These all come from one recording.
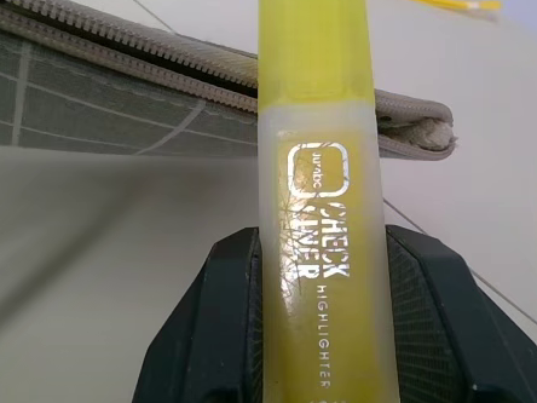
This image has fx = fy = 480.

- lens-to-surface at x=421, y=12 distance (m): 0.47
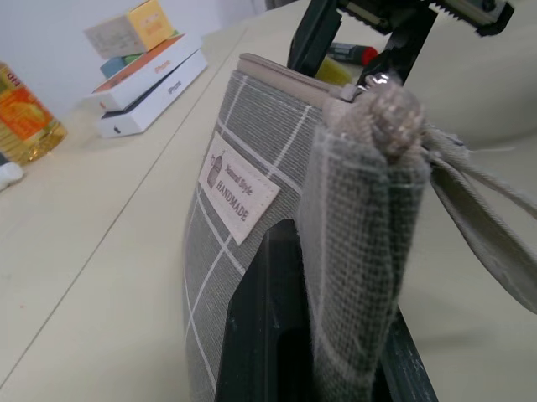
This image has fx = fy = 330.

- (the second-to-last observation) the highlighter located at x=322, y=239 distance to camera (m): 0.09
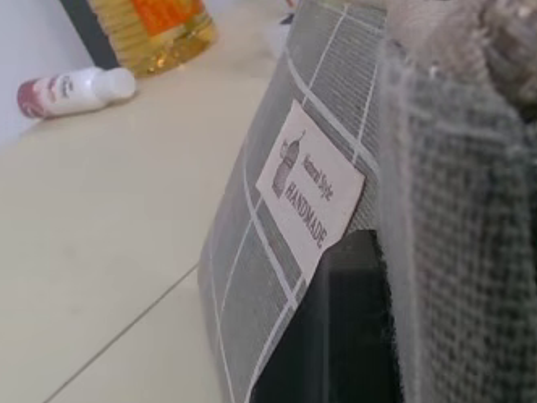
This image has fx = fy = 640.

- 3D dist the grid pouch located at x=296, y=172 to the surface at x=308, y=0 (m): 0.05
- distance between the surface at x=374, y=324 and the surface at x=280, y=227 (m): 0.08
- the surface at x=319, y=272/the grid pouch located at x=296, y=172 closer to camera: surface at x=319, y=272
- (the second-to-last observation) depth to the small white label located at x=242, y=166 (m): 0.13
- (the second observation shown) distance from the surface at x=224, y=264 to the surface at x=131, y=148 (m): 0.33
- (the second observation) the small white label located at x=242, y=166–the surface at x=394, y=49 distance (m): 0.11
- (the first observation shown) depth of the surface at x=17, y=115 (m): 0.12
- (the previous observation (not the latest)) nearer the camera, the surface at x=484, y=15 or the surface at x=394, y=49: surface at x=484, y=15
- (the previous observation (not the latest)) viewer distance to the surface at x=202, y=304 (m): 0.14
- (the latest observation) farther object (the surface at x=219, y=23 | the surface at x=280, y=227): surface at x=219, y=23
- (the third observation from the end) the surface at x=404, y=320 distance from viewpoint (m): 0.08
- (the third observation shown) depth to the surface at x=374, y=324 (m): 0.06
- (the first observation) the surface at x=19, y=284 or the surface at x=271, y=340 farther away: surface at x=19, y=284
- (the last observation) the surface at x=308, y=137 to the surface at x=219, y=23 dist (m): 0.58
